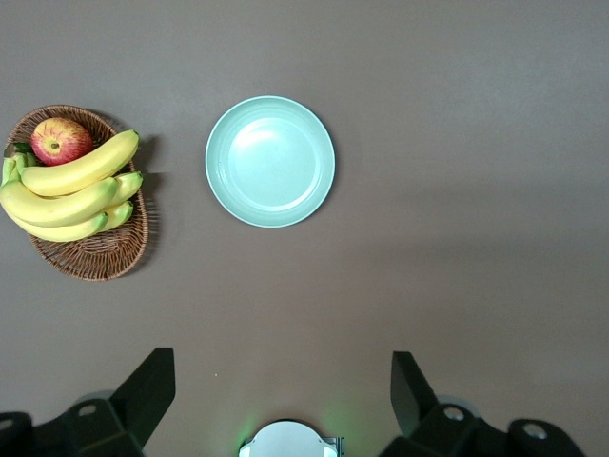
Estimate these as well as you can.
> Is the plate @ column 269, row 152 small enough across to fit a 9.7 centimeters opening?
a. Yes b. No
b.
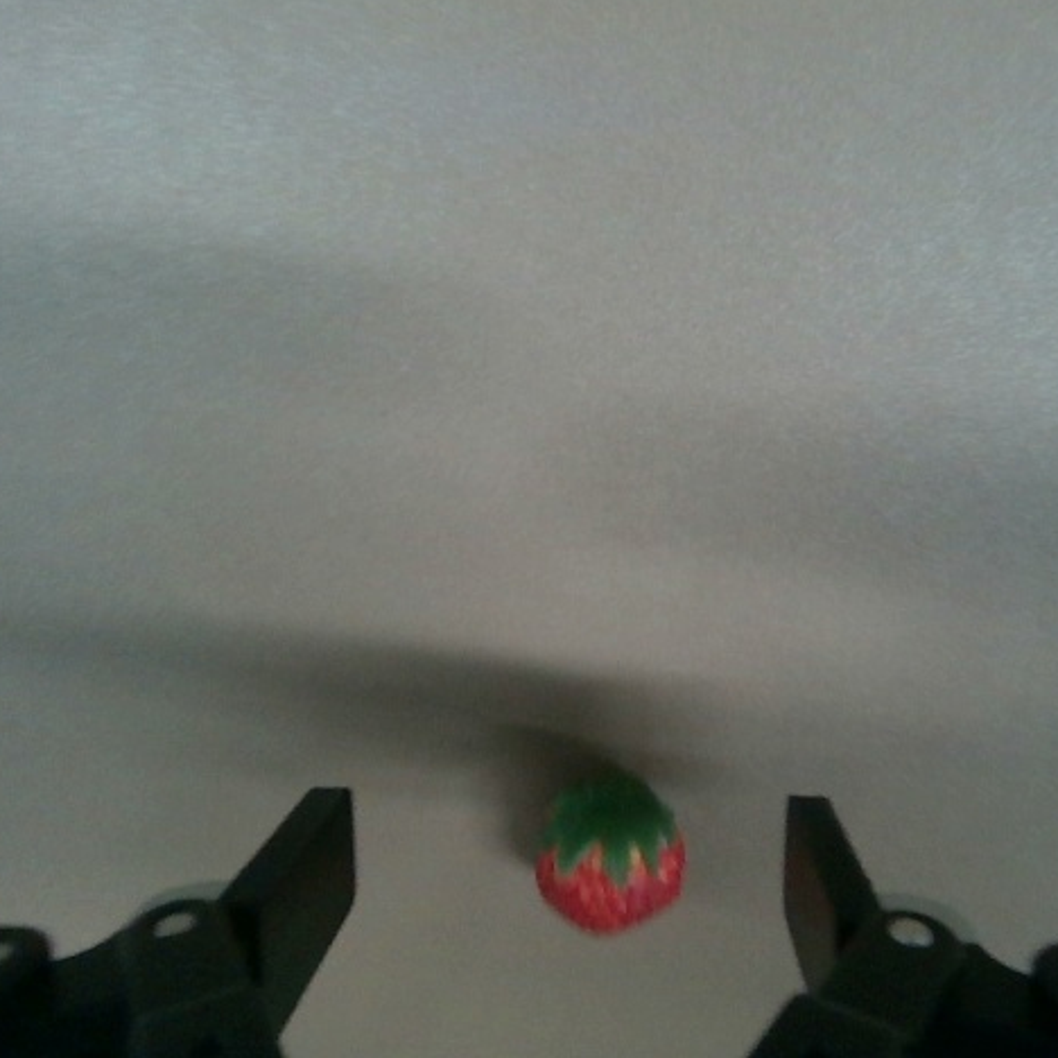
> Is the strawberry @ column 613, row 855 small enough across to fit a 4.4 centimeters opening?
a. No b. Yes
b.
